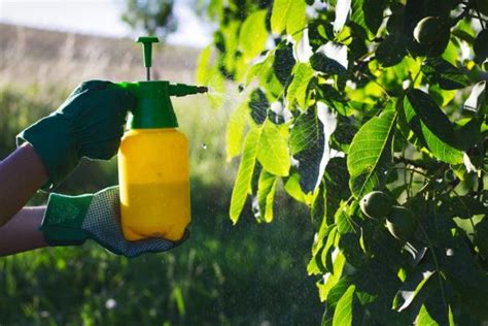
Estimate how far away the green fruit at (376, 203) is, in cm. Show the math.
Edges: (359, 205), (393, 205)
Physical size ~ 3.9 cm
Size in pixels = 393 - 359 = 34 px
Focal length ~ 1440 px
Distance from the camera = focal length * physical size / size in pixels = 1440 * 3.9 / 34 = 165.2 cm
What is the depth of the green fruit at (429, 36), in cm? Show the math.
Edges: (431, 16), (431, 56)
Physical size ~ 4.6 cm
Size in pixels = 56 - 16 = 40 px
Distance from the camera = focal length * physical size / size in pixels = 1440 * 4.6 / 40 = 165.6 cm
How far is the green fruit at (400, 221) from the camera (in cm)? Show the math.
Edges: (401, 206), (401, 240)
Physical size ~ 3.9 cm
Size in pixels = 240 - 206 = 34 px
Distance from the camera = focal length * physical size / size in pixels = 1440 * 3.9 / 34 = 165.2 cm
